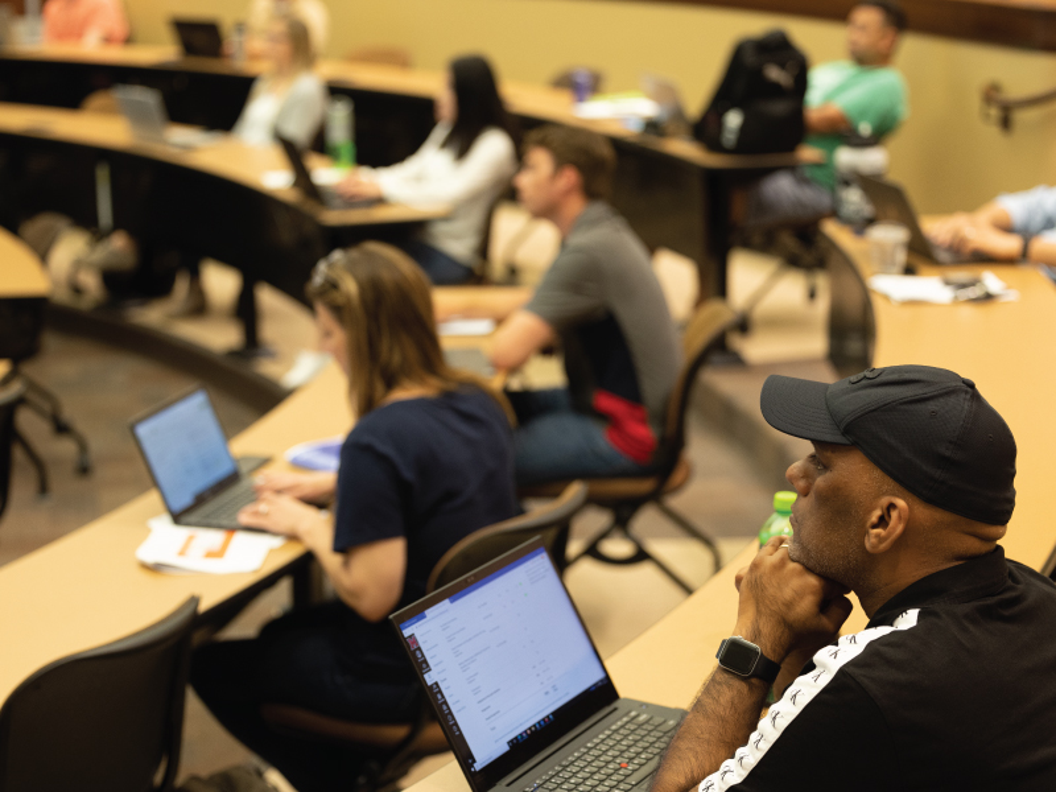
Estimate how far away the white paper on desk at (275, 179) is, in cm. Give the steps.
Endpoints: (260, 179), (294, 179)
Real size ~ 14.4 cm
Size in pixels = 294 - 260 = 34 px
Focal length ~ 1140 px
Distance = focal length * real size / size in pixels = 1140 * 14.4 / 34 = 482.8 cm
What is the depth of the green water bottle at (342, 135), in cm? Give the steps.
Endpoints: (338, 95), (341, 166)
Real size ~ 32.3 cm
Size in pixels = sqrt((341 - 338)**2 + (166 - 95)**2) = 71 px
Distance = focal length * real size / size in pixels = 1140 * 32.3 / 71 = 518.6 cm
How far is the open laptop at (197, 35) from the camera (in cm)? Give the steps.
Endpoints: (178, 37), (222, 38)
Real size ~ 27.9 cm
Size in pixels = sqrt((222 - 178)**2 + (38 - 37)**2) = 44 px
Distance = focal length * real size / size in pixels = 1140 * 27.9 / 44 = 722.9 cm
